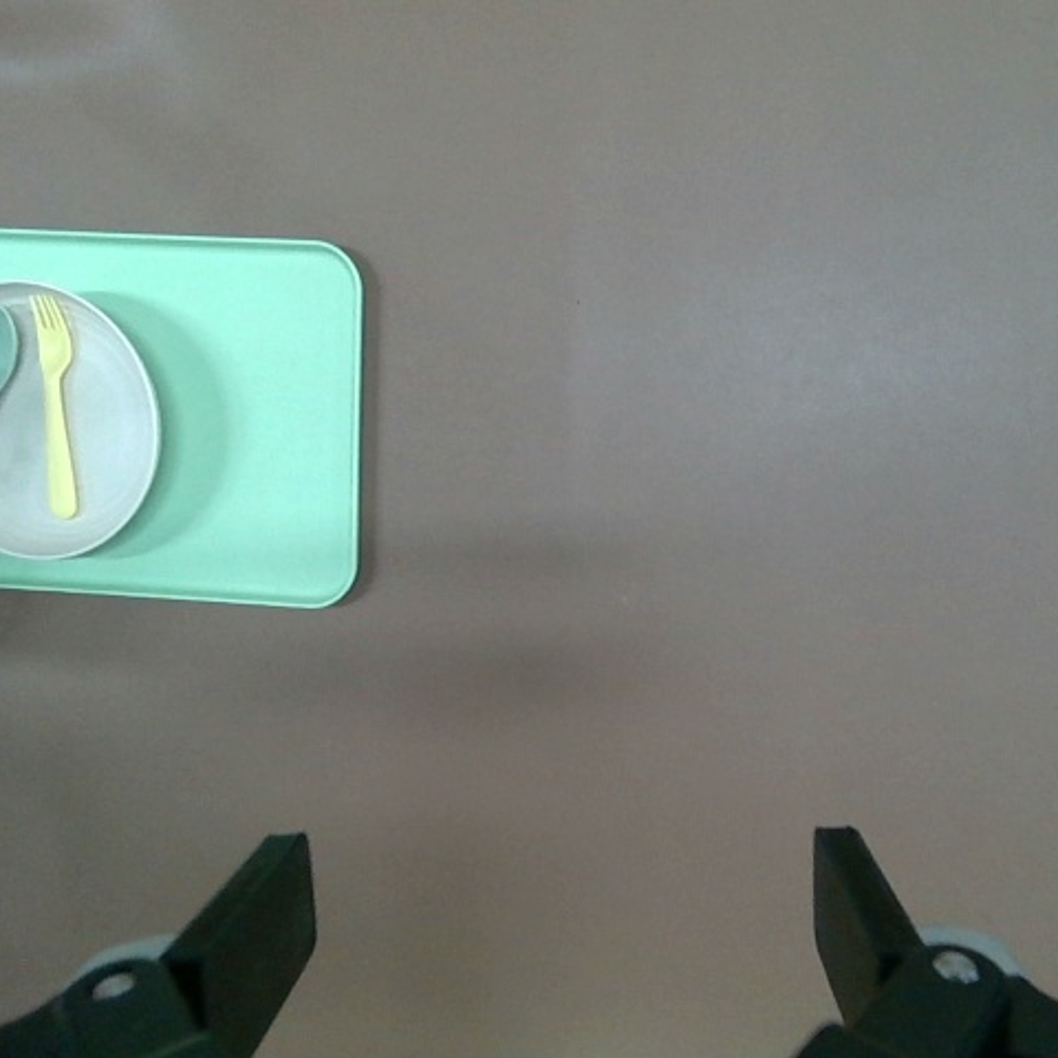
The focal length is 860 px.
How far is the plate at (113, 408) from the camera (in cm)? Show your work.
Physical size ≈ 20.3 cm
Edge pixels: (35, 285), (35, 558)
Size in pixels = 558 − 285 = 273 px
Depth = focal length × physical size / size in pixels = 860 × 20.3 / 273 = 63.9 cm
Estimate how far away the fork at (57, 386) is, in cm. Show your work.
Physical size ≈ 16.2 cm
Edge pixels: (50, 297), (69, 516)
Size in pixels = √((69 − 50)² + (516 − 297)²) = 220 px
Depth = focal length × physical size / size in pixels = 860 × 16.2 / 220 = 63.3 cm
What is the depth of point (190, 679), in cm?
65.7
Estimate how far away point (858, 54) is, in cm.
57.3
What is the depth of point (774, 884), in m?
0.644
